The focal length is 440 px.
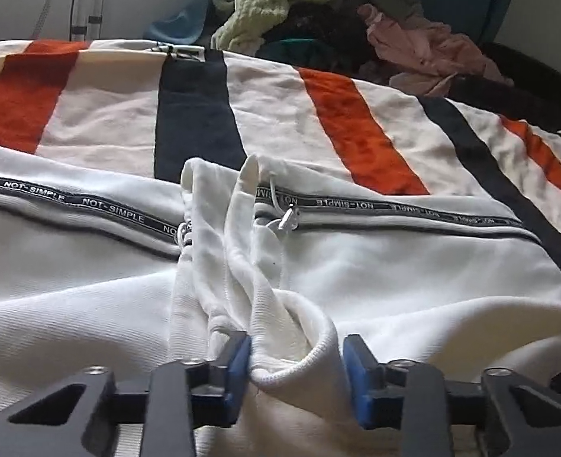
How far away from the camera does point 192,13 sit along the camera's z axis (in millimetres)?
1401

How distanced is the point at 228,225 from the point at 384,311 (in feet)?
0.344

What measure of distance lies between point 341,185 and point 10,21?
159.6cm

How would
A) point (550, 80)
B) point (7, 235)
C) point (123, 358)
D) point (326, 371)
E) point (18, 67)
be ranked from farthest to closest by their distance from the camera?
point (550, 80) → point (18, 67) → point (7, 235) → point (123, 358) → point (326, 371)

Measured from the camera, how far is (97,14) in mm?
1358

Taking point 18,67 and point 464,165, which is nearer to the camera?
point 18,67

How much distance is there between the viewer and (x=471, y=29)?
1884 millimetres

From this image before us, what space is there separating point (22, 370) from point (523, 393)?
7.10 inches

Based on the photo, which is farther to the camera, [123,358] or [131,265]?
[131,265]

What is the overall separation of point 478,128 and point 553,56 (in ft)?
4.700

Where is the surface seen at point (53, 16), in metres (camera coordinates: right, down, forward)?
(-0.808, -0.751, 1.286)

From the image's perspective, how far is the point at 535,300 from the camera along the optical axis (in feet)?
0.772

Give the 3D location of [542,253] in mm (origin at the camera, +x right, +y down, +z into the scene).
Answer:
(207, 19, 307)

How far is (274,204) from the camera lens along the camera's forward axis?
0.294 meters

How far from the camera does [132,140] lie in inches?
16.14

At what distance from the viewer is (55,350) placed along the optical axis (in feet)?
0.549

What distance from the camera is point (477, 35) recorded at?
190.9cm

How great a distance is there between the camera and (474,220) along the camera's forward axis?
1.082 ft

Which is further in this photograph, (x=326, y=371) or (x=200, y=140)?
(x=200, y=140)

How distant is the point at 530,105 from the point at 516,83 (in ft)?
1.743

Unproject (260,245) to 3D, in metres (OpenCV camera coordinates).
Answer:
(-0.012, 0.010, 0.257)

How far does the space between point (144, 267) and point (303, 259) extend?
0.096 m

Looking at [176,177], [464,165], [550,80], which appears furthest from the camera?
[550,80]
